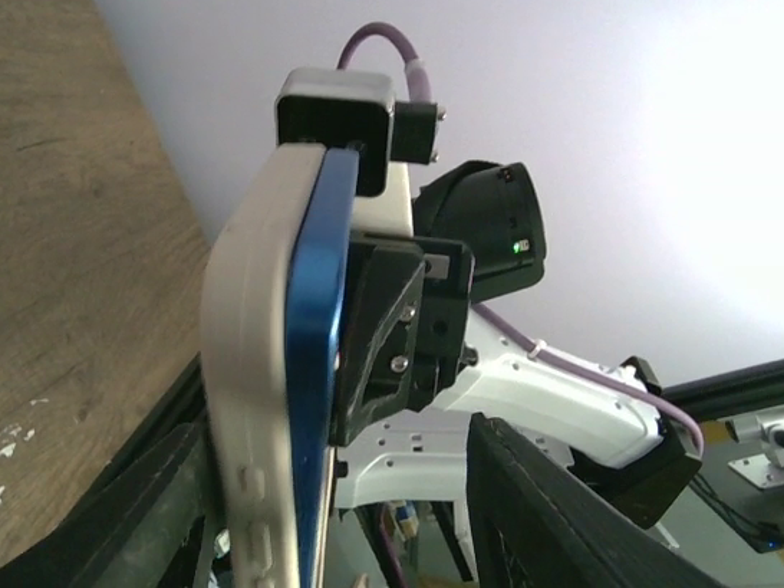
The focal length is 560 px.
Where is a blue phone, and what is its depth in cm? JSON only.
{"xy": [315, 292], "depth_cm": 8.0}
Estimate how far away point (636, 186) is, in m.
0.66
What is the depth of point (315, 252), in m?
0.08
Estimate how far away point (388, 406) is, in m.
0.21
